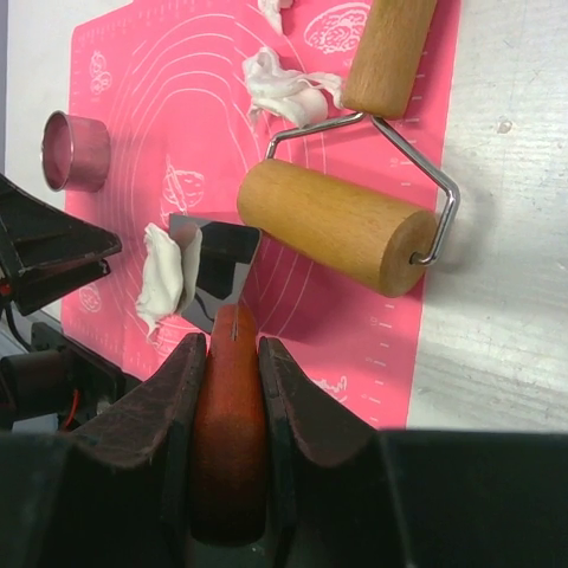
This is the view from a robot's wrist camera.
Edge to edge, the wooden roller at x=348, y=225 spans 1.5 inches.
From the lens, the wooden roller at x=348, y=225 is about 8.4 inches away.
